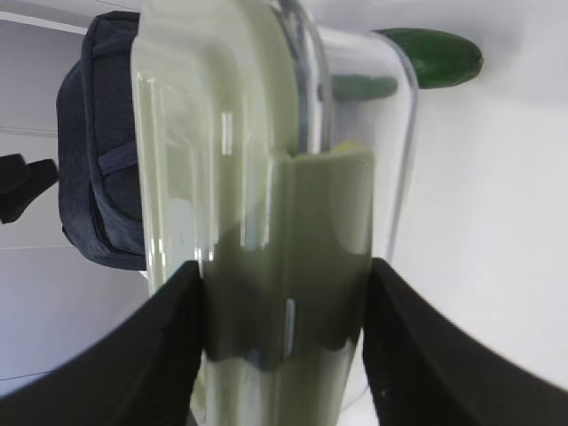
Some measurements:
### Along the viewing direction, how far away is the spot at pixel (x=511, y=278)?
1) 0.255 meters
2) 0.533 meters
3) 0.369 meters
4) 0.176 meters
1) 0.255 meters

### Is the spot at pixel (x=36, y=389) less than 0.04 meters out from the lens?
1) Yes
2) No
2) No

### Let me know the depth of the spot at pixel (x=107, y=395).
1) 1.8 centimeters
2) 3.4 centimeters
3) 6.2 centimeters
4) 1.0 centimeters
3) 6.2 centimeters

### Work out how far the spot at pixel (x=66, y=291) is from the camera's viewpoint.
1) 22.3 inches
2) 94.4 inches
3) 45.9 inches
3) 45.9 inches

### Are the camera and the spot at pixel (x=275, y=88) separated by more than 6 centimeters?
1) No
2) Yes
2) Yes

